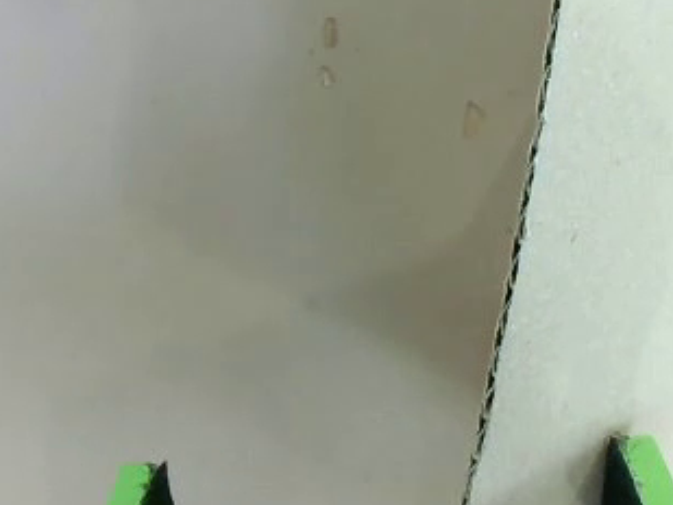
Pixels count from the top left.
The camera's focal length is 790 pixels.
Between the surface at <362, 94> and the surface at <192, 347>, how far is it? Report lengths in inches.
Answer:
Approximately 4.1 in
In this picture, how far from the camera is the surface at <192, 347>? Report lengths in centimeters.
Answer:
Approximately 26.8 cm
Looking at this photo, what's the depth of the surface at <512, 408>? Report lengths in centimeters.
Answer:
Approximately 12.1 cm
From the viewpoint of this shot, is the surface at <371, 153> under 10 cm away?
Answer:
Nope
